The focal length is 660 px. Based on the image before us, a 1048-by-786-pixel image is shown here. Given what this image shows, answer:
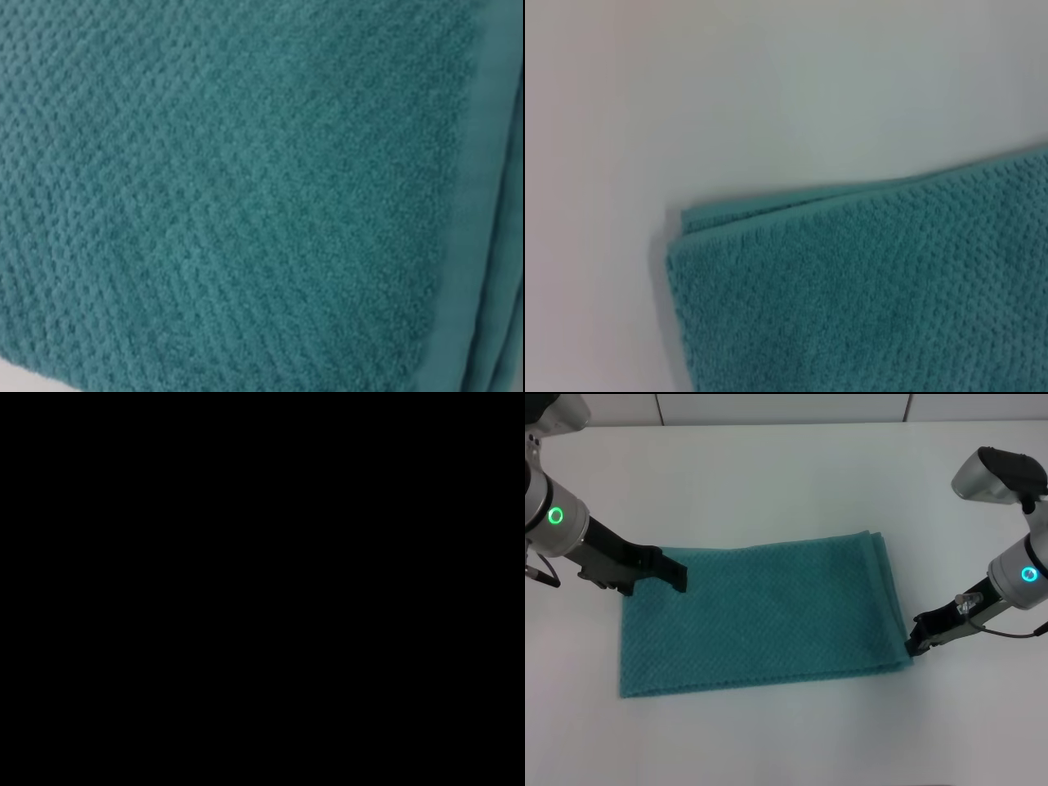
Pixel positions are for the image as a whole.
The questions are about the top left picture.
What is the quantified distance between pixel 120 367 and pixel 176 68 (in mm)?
110

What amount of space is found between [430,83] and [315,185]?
48 millimetres

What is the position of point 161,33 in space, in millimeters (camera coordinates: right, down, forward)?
(-37, -60, 244)

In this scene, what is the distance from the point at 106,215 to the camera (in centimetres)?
24.6

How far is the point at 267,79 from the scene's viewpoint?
0.739ft

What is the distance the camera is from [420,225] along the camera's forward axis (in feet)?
0.660

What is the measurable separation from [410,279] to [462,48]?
0.235 ft

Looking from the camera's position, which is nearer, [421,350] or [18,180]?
[421,350]

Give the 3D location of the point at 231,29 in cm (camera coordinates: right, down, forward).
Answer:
(-1.1, -5.8, 23.1)

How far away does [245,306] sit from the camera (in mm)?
220

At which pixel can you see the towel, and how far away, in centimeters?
[197, 191], 23.1 centimeters

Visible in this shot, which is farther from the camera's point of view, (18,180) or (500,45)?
(18,180)

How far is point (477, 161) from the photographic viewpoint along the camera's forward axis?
19.6 centimetres

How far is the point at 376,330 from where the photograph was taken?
0.203m

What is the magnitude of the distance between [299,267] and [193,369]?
5.2 cm

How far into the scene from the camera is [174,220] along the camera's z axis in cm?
23.3

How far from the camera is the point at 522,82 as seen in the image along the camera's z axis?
19.7 centimetres
